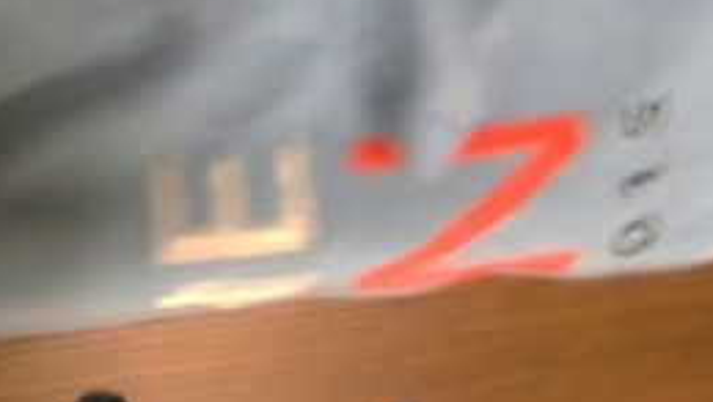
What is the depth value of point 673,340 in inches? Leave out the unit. 11.7
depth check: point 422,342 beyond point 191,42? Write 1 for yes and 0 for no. 1
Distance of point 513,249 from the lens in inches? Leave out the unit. 8.8
